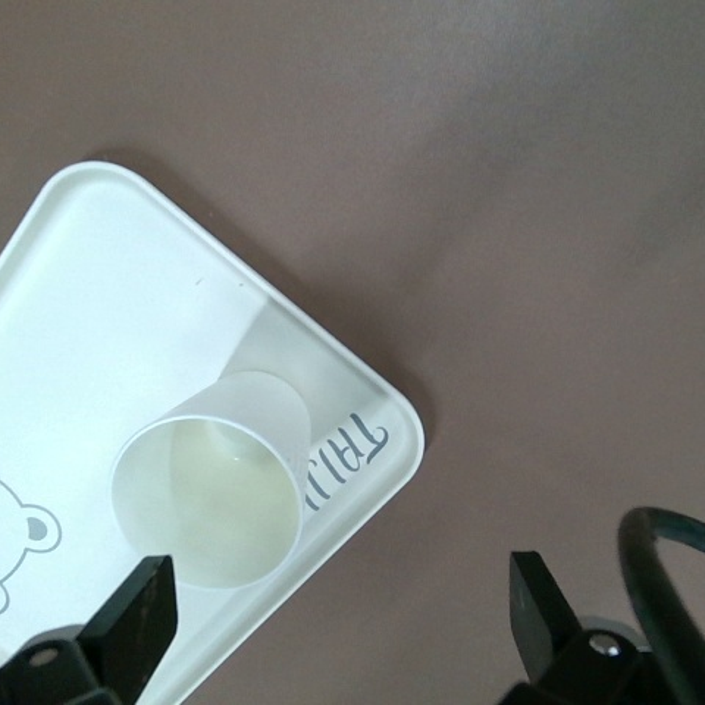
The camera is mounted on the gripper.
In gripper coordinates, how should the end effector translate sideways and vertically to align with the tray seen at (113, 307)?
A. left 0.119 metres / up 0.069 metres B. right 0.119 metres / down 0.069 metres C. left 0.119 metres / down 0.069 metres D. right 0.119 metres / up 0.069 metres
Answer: A. left 0.119 metres / up 0.069 metres
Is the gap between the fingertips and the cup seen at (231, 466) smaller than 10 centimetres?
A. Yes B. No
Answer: B. No
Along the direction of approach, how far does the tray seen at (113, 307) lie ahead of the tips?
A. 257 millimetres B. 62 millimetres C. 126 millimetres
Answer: C. 126 millimetres
